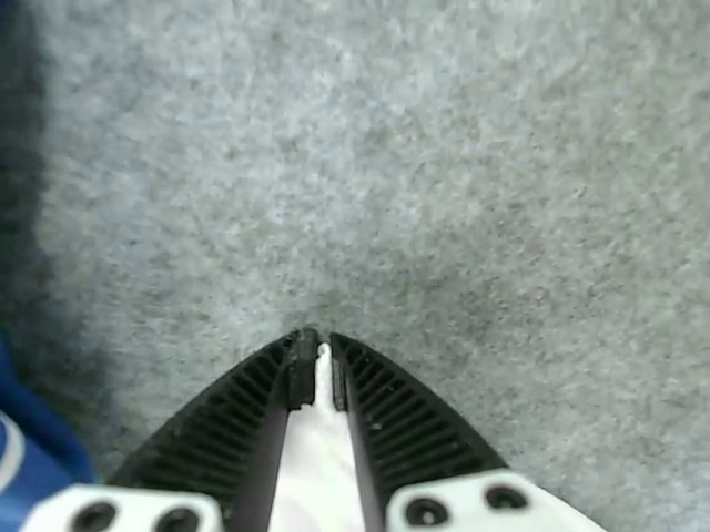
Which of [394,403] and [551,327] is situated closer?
[394,403]

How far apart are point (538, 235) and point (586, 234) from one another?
11 mm

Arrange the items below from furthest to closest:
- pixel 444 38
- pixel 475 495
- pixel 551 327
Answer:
pixel 551 327, pixel 444 38, pixel 475 495

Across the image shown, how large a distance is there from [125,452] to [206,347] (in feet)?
0.123

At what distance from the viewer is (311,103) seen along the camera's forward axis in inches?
3.90

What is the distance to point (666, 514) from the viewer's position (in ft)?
0.480

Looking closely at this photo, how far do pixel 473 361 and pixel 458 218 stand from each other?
0.121ft

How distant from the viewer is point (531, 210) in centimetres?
11.0

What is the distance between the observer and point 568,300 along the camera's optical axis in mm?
119

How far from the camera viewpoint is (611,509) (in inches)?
5.67

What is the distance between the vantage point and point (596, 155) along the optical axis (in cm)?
10.6

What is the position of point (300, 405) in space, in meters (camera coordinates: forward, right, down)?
(0.115, -0.010, 0.033)

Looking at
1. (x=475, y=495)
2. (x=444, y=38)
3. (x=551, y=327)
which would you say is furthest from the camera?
(x=551, y=327)

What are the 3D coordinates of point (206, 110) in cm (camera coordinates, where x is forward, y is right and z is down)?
(9.9, -2.7, -2.9)

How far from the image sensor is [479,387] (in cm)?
12.6

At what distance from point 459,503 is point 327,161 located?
0.066 m

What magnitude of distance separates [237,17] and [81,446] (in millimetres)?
98

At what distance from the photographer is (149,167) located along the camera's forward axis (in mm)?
102

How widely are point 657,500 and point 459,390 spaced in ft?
0.239

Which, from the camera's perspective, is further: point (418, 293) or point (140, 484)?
point (418, 293)

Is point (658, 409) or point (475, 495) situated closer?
point (475, 495)

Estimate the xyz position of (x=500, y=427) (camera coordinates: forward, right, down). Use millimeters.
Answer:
(131, 41, 43)

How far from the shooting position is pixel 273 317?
0.116 meters
